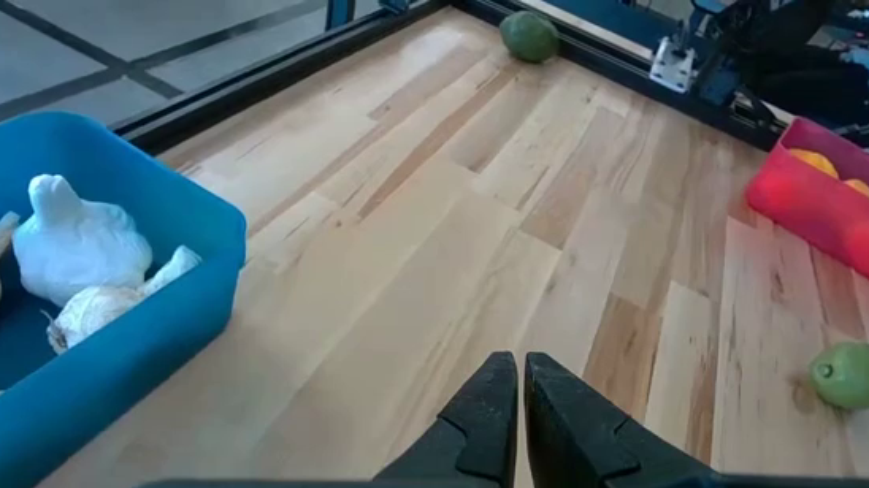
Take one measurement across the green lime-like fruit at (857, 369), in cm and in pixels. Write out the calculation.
True span ≈ 4.4 cm
Edges: (857, 343), (857, 407)
Span in pixels = 407 − 343 = 64 px
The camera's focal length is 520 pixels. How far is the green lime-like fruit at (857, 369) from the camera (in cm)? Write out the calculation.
Depth = focal length × true span ÷ span in pixels = 520 × 4.4 ÷ 64 = 35.8 cm
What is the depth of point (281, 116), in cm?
41.3
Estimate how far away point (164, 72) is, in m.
1.887
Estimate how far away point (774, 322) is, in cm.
41.2
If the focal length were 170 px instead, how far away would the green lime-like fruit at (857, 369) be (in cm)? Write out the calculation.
Depth = focal length × true span ÷ span in pixels = 170 × 4.4 ÷ 64 = 11.7 cm
